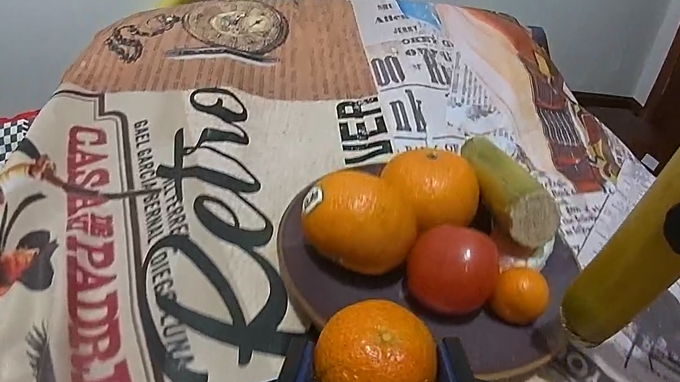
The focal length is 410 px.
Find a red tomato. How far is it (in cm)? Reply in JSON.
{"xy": [451, 265], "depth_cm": 20.1}
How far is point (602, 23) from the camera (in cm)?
141.7
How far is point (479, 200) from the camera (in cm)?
25.8
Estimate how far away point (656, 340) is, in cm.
23.4
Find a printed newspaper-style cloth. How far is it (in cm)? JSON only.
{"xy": [108, 295], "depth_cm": 20.5}
